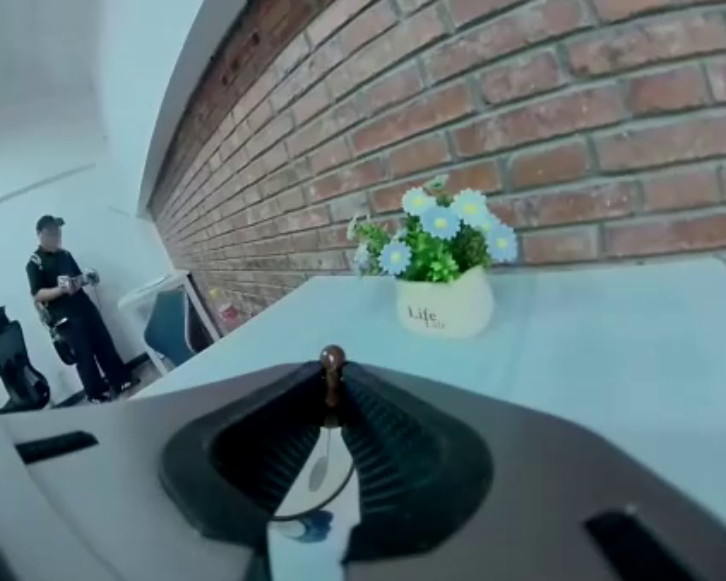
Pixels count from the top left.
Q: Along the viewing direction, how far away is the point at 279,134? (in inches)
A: Roughly 20.1in.
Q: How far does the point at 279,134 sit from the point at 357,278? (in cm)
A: 38.9cm or so.
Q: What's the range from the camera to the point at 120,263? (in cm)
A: 199.5cm.
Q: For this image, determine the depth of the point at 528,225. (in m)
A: Close to 0.335m.
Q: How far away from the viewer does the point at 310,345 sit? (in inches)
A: Around 16.3in.
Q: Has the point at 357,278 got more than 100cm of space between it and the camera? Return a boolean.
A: False
